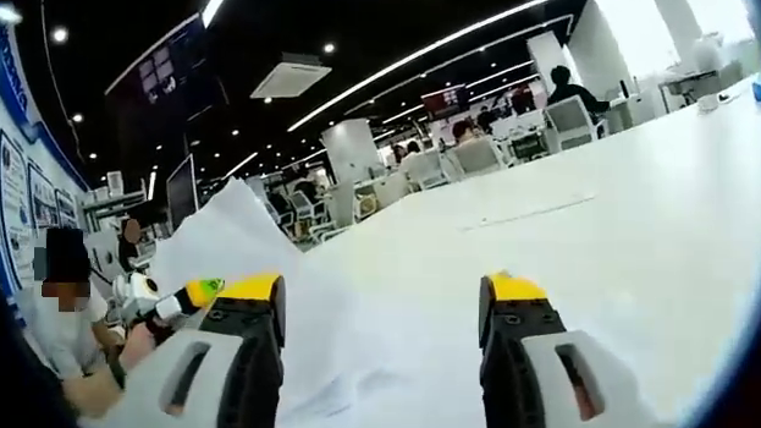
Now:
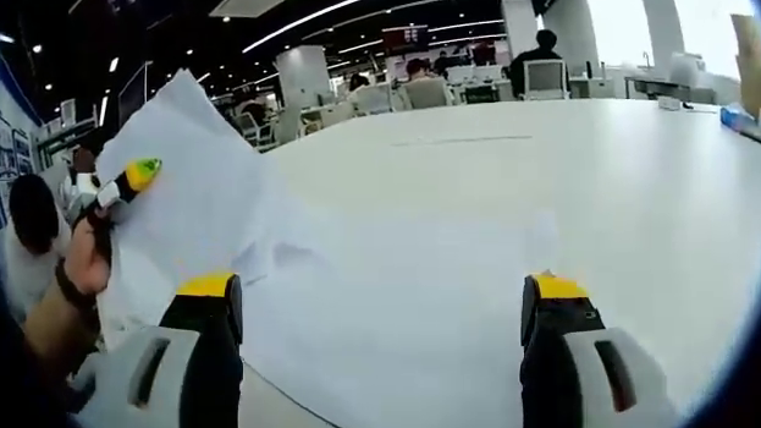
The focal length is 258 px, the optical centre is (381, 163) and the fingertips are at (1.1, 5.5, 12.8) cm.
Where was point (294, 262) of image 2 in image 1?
[376, 390]
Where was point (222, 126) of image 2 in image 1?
[276, 237]
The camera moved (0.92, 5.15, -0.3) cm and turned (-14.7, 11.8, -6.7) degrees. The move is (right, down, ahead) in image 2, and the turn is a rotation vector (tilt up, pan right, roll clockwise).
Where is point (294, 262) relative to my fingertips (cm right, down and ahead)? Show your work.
In image 1: (376, 390)
Lens distortion: too large to triangulate
Estimated depth ≈ 20.2 cm
Right of the camera ≈ -7.4 cm
Down from the camera ≈ 8.5 cm
From the fingertips = (right, down, depth) - fingertips = (-7.4, 8.5, 20.2) - (1.1, 5.5, 12.8) = (-8.5, 3.0, 7.4) cm
Between the fingers? no
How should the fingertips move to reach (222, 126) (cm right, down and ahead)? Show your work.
In image 1: (276, 237)
Lens distortion: too large to triangulate
Estimated depth ≈ 25.9 cm
Right of the camera ≈ -18.6 cm
Down from the camera ≈ -4.3 cm
From the fingertips = (right, down, depth) - fingertips = (-18.6, -4.3, 25.9) - (1.1, 5.5, 12.8) = (-19.7, -9.8, 13.1) cm
Between the fingers? no
